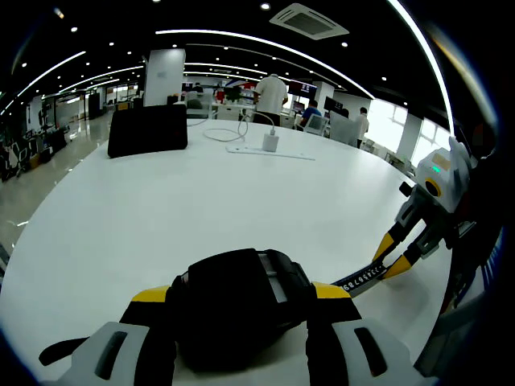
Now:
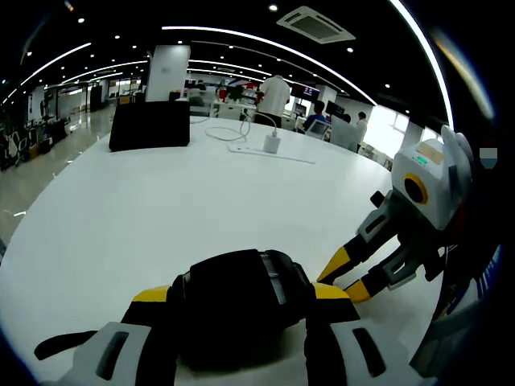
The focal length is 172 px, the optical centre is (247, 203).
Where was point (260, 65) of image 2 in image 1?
[256, 65]
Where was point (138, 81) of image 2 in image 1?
[135, 87]
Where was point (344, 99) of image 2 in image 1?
[342, 94]
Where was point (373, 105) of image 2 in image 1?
[371, 99]
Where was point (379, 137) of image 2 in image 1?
[380, 131]
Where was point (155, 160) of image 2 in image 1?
[154, 164]
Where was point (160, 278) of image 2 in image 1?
[160, 281]
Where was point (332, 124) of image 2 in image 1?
[331, 119]
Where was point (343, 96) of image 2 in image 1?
[340, 92]
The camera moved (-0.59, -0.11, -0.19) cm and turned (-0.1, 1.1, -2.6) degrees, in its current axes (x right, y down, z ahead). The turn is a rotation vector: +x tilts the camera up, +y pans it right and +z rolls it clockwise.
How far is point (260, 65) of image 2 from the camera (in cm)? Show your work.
Match in image 1: (256, 65)
Lens distortion: too large to triangulate
Depth by eye ≈ 483.7 cm
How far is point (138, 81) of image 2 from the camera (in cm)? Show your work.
Match in image 1: (135, 87)
Lens distortion: too large to triangulate
Depth by eye ≈ 366.9 cm
